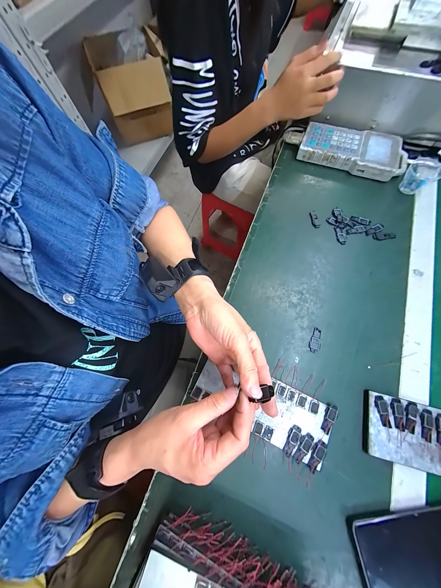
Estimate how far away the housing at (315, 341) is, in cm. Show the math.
Edge pixels: (319, 329), (311, 352)
True size ≈ 4.0 cm
Apparent size = √((319 − 311)² + (352 − 329)²) = 24 px
Focal length ≈ 190 px
Distance = focal length × true size / apparent size = 190 × 4.0 / 24 = 31.7 cm
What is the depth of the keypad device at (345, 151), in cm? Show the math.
Edge pixels: (301, 140), (406, 162)
True size ≈ 24.5 cm
Apparent size = √((406 − 301)² + (162 − 140)²) = 107 px
Distance = focal length × true size / apparent size = 190 × 24.5 / 107 = 43.5 cm
